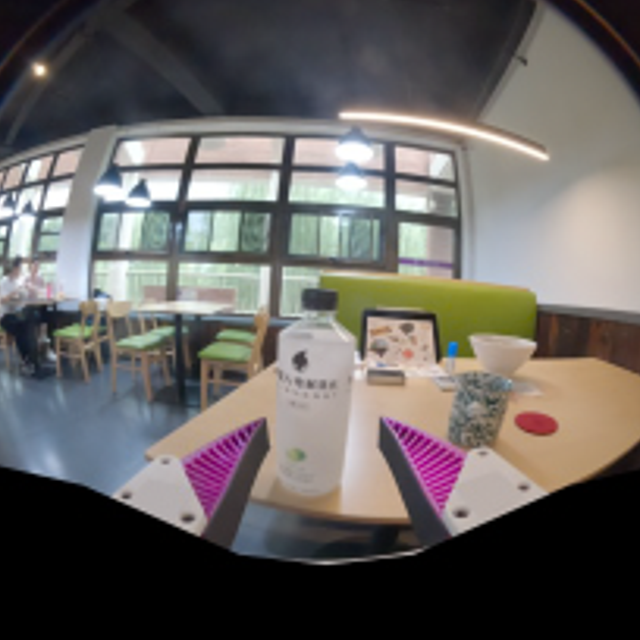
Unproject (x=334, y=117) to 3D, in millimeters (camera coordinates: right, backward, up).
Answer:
(160, -2794, 2584)

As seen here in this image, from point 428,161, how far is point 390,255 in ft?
4.968

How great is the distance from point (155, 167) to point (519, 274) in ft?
14.367

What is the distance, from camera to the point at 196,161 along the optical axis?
2.952 metres

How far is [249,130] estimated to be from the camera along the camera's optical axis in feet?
9.478

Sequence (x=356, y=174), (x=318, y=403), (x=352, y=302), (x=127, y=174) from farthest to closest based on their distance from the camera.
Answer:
(x=127, y=174), (x=356, y=174), (x=352, y=302), (x=318, y=403)

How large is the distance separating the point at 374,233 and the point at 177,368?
263.8 cm

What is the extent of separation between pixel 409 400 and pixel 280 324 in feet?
8.579

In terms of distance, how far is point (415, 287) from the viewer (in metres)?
1.375

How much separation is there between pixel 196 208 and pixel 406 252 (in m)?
2.724

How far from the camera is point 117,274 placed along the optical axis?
2888 millimetres

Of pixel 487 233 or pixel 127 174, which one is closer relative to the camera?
pixel 487 233

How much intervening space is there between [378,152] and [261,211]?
1724 mm

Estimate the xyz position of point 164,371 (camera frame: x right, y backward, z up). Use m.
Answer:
(-1.493, -2.296, -0.500)

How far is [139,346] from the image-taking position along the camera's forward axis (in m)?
1.853

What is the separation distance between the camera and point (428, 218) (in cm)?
313.5

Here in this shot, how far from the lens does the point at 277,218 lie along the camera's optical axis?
316.0 cm

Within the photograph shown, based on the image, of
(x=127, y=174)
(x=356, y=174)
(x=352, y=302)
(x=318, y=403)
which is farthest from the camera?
(x=127, y=174)

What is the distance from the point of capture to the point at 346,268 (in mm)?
3216

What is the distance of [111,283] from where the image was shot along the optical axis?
113.65 inches

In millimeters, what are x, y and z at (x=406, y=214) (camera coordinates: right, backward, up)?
(1075, -3141, 1317)

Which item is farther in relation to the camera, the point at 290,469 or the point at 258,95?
the point at 258,95

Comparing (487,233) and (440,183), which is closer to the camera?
(487,233)
